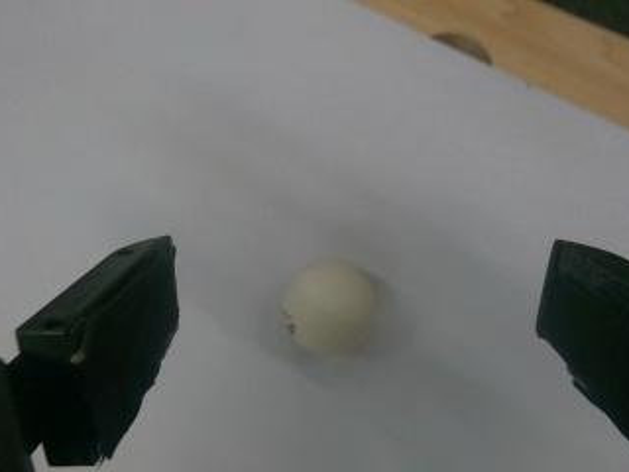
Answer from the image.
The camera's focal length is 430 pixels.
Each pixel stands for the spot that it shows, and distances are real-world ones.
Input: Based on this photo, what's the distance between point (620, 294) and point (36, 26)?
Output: 32.5 cm
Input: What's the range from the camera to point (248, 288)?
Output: 21.0 cm
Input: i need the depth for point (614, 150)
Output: 25.0 cm
